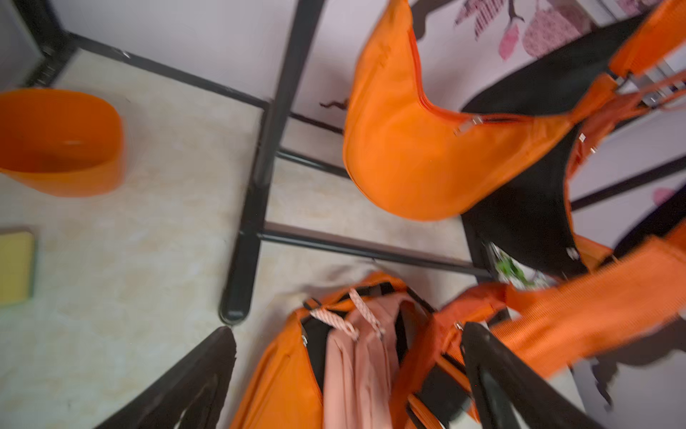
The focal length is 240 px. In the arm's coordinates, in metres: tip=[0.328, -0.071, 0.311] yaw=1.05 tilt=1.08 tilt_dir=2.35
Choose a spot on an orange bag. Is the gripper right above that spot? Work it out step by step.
Orange bag: pixel (427, 158)
Where the gripper would land: (249, 356)
Error right in the image ~ 0.150 m
Error up in the image ~ 0.199 m
Image right, in the arm's axes = (cos(yaw), sin(yaw)) = (cos(1.05), sin(1.05)) = (0.498, 0.867)
Image up, in the arm's axes = (-sin(yaw), cos(yaw)) = (-0.867, 0.498)
Move = error right * image right + error up * image up = 0.150 * (0.498, 0.867) + 0.199 * (-0.867, 0.498) = (-0.098, 0.229) m
Goal = tip + move = (0.328, -0.071) + (-0.098, 0.229) = (0.230, 0.158) m
Length of the move = sqrt((-0.098)**2 + 0.229**2) = 0.249 m
Lined up (within 0.02 m)? 0.249 >= 0.02, so no
